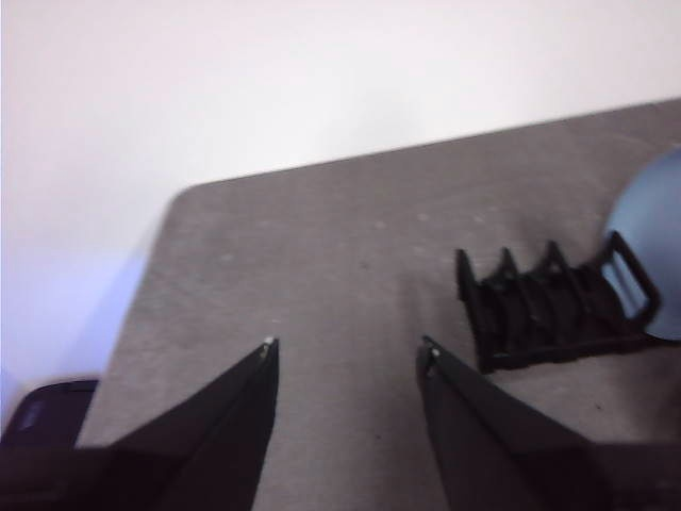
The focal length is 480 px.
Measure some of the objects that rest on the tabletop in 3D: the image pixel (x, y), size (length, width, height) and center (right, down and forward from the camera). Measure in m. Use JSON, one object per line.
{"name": "black dish rack", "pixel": [553, 311], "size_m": [0.192, 0.117, 0.078], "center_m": [0.235, 0.049, 0.530]}

